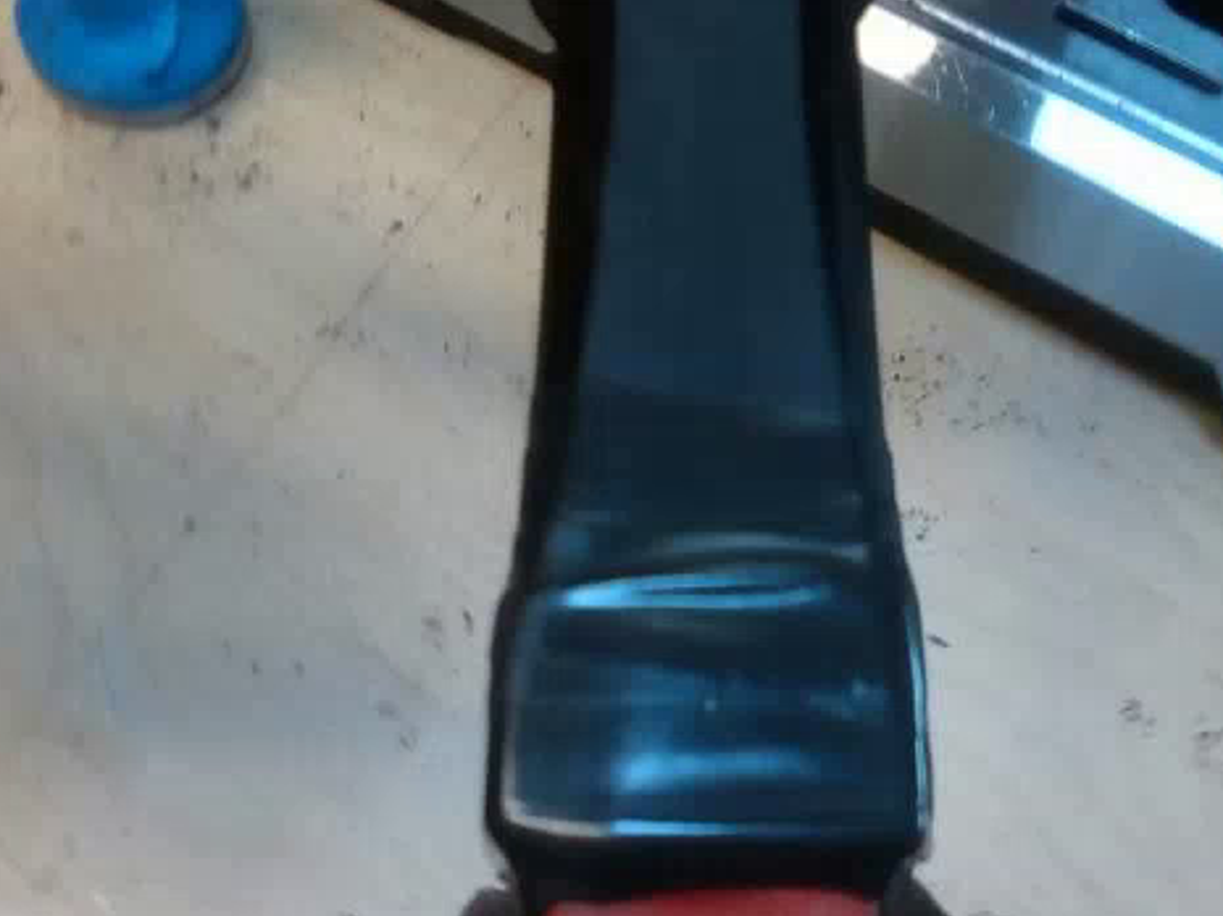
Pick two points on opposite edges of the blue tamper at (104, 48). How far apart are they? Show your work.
True size ~ 4.9 cm
Opposite edges: (22, 48), (248, 48)
Size in the image = 248 - 22 = 226 px
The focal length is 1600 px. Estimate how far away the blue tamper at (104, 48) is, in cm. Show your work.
Distance = focal length * true size / size in the image = 1600 * 4.9 / 226 = 34.7 cm
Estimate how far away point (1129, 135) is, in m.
0.315
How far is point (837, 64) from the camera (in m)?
0.111
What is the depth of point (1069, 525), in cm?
34.7
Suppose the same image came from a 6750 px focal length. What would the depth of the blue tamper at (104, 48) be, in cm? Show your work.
Distance = focal length * true size / size in the image = 6750 * 4.9 / 226 = 146.3 cm
